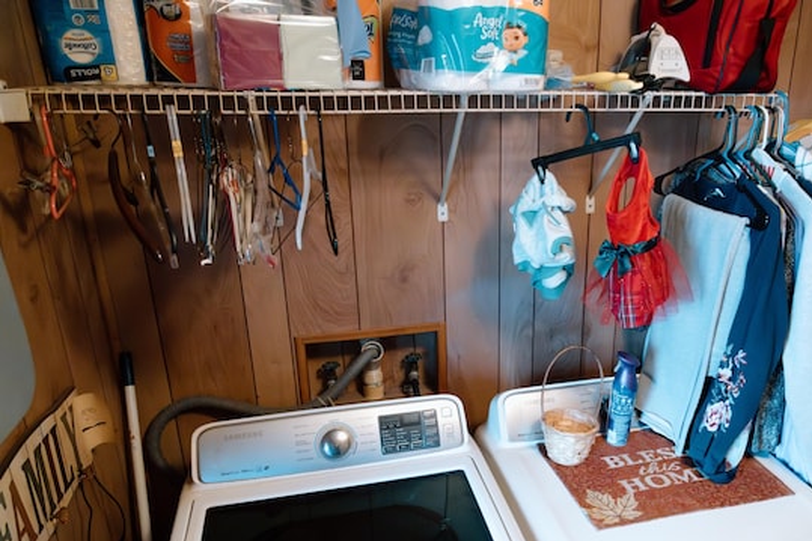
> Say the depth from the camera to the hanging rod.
Its depth is about 1.82 meters.
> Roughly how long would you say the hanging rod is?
Best guess, 1.72 meters.
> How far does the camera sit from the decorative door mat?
Approximately 2.08 meters.
